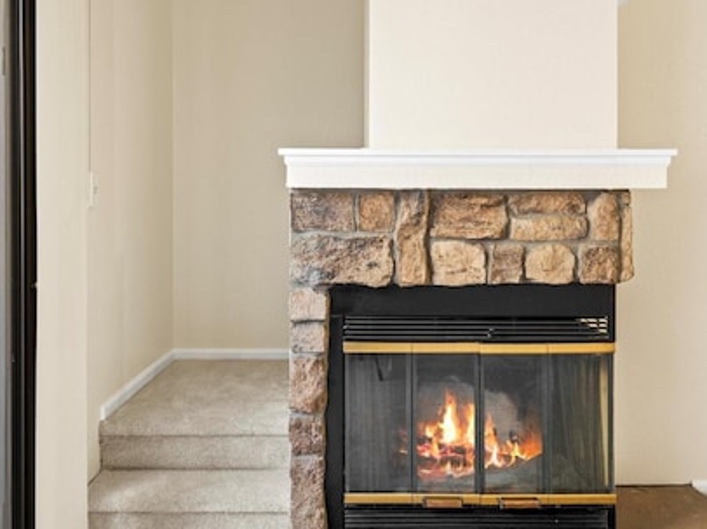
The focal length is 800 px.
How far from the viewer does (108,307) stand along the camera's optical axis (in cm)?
301

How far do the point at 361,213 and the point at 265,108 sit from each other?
1.60 metres

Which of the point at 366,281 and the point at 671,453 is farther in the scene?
the point at 671,453

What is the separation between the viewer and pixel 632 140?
3.05 meters

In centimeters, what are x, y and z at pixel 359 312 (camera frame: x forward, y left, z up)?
(265, -2, -16)

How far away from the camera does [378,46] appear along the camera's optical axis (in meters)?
2.61

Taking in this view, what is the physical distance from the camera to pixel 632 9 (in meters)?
3.00

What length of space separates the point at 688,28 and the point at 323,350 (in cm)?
186

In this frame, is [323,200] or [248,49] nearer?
[323,200]

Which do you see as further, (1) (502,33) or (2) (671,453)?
(2) (671,453)

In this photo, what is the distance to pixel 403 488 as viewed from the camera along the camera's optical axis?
2.69 meters

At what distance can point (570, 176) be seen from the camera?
2.57 meters

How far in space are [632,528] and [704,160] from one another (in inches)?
54.4

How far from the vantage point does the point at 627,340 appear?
3115mm

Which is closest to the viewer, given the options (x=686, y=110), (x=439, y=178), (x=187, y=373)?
(x=439, y=178)

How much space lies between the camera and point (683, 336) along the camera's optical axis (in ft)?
10.2

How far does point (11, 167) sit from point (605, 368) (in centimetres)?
197

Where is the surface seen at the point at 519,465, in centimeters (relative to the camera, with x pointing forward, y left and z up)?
(269, -55, -66)

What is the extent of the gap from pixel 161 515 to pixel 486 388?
45.9 inches

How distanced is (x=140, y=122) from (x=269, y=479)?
1.60 m

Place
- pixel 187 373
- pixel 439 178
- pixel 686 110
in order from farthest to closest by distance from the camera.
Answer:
pixel 187 373, pixel 686 110, pixel 439 178

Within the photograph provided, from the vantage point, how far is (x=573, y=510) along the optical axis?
2.70 meters

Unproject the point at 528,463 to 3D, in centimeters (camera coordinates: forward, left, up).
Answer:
(268, -58, -65)
